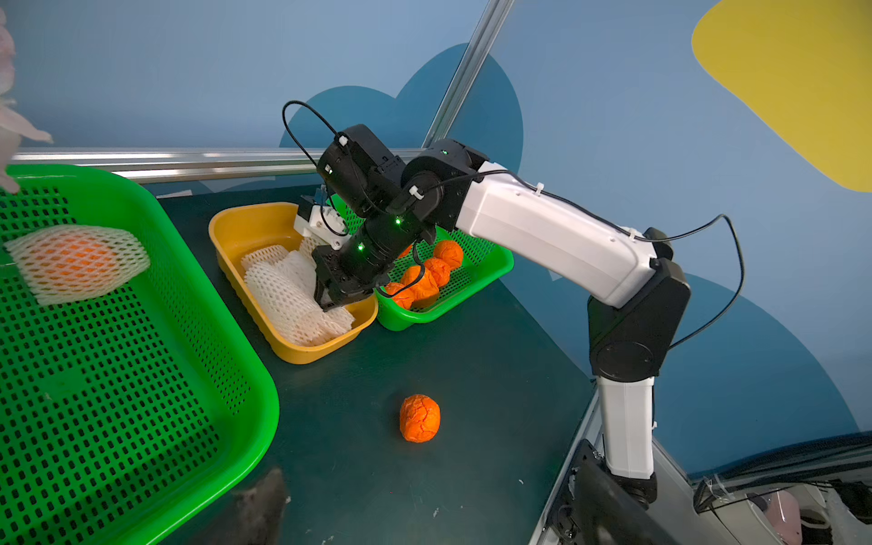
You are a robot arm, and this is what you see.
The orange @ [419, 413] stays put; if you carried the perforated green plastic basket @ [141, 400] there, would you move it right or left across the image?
right
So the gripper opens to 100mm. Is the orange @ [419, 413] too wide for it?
no
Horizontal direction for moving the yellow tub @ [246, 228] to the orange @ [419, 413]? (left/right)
right
